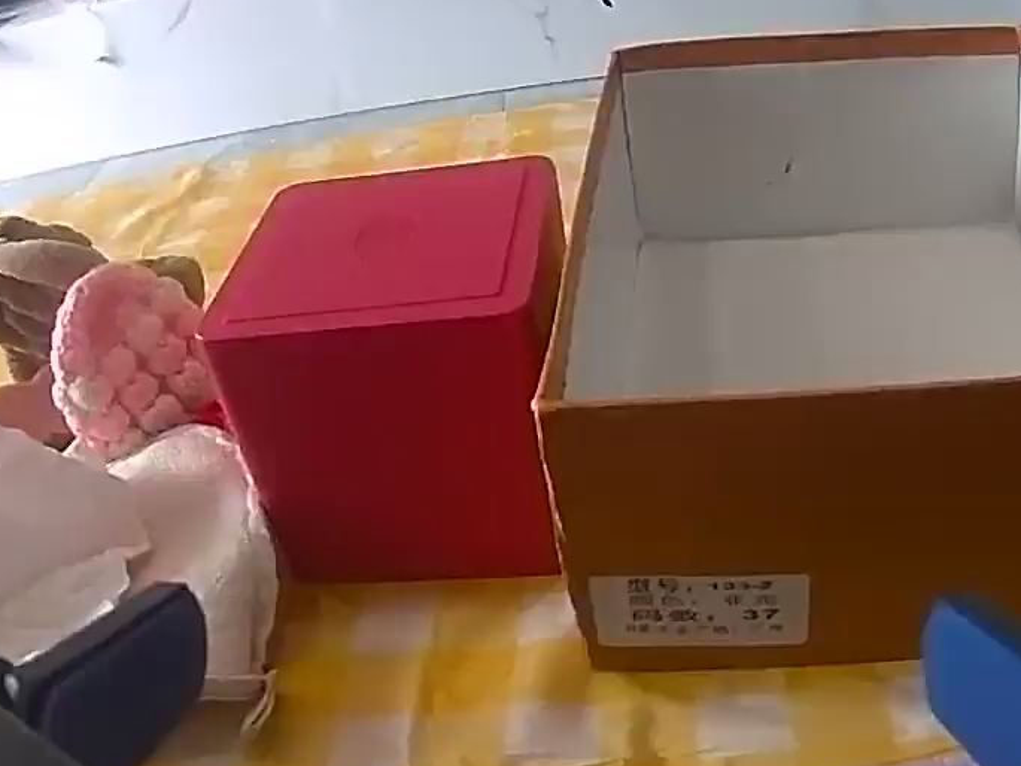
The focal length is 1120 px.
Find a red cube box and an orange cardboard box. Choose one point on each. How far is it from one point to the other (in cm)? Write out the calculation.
Red cube box: at (394, 401), depth ≈ 36.7 cm
Orange cardboard box: at (886, 505), depth ≈ 30.8 cm
Gap across the image ≈ 15.0 cm
Depth gap = 36.7 − 30.8 = 5.9 cm
Straight-line distance = √(gap across the image² + depth gap²) = √(15.0² + 5.9²) = 16.1 cm
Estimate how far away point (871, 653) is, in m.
0.34
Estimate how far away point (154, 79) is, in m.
1.91
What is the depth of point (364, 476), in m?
0.39
